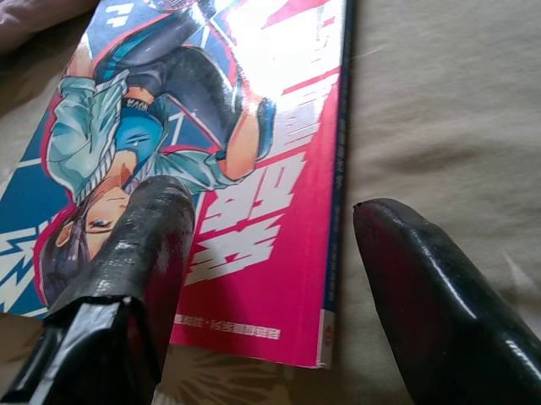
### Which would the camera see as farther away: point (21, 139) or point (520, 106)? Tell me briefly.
Point (21, 139) is farther.

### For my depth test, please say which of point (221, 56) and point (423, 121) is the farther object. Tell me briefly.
Point (221, 56) is the farther one.

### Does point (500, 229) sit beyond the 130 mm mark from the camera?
No

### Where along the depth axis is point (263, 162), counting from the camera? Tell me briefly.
128 mm from the camera.

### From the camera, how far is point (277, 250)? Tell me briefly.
112 mm from the camera.

